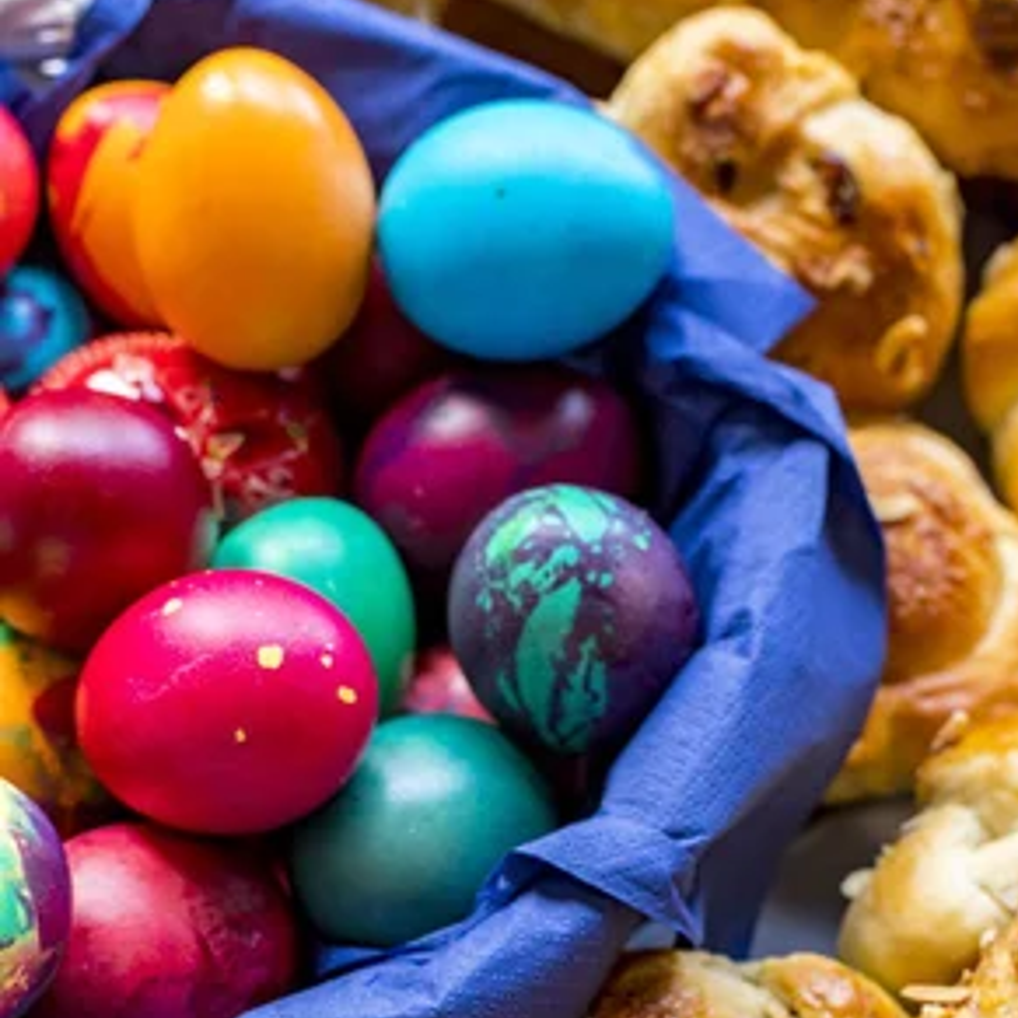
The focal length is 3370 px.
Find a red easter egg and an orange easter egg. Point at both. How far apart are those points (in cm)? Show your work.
Red easter egg: at (222, 418), depth ≈ 63.7 cm
Orange easter egg: at (253, 211), depth ≈ 61.6 cm
Offset across the image ≈ 3.5 cm
Depth offset = 63.7 - 61.6 = 2.1 cm
Straight-line distance = sqrt(offset across the image^2 + depth offset^2) = sqrt(3.5^2 + 2.1^2) = 4.1 cm
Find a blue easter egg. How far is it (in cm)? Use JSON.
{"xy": [522, 229], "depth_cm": 62.1}
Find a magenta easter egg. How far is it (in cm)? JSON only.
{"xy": [229, 704], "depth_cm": 57.7}
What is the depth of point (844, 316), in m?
0.70
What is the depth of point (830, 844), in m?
0.70
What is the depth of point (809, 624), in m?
0.63
